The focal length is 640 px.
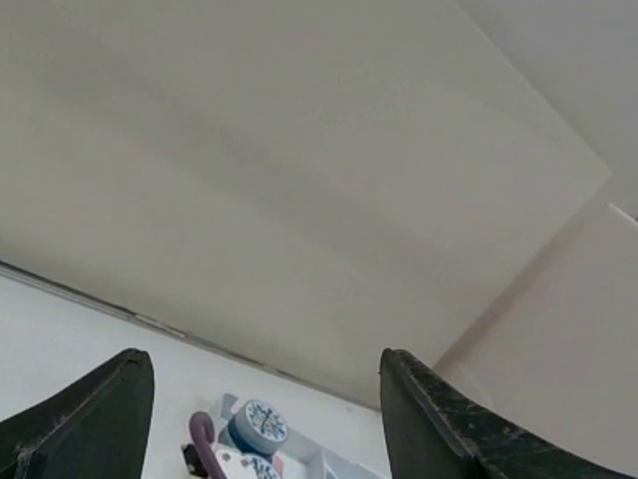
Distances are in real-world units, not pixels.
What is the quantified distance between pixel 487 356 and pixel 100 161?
71.4 centimetres

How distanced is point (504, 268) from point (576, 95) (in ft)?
0.964

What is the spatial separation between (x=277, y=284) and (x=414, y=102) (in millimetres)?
310

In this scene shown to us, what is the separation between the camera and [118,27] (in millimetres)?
666

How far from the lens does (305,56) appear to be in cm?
75.4

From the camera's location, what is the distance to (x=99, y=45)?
0.668 m

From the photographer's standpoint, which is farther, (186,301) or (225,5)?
(186,301)

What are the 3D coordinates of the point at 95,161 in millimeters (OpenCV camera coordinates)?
(-256, -88, 731)

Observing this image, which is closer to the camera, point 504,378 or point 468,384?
point 504,378

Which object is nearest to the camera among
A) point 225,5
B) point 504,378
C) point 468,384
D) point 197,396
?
point 225,5

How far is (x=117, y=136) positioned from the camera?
2.379ft

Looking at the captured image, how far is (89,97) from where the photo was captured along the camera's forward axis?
0.693m

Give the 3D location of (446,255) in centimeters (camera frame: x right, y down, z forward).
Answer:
(19.8, 2.6, 100.8)

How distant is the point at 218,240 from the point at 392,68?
30.7 centimetres

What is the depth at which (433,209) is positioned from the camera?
37.26 inches

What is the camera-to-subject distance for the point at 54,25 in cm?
64.3

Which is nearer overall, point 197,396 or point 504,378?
point 197,396

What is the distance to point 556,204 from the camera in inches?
40.59

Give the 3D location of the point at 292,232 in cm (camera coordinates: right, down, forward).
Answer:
(-3.7, -0.9, 88.3)

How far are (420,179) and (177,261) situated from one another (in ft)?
1.155

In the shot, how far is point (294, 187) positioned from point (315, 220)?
0.213 feet

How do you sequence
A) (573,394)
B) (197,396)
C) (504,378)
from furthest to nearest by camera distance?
1. (504,378)
2. (573,394)
3. (197,396)

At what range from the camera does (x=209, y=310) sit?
0.906 metres
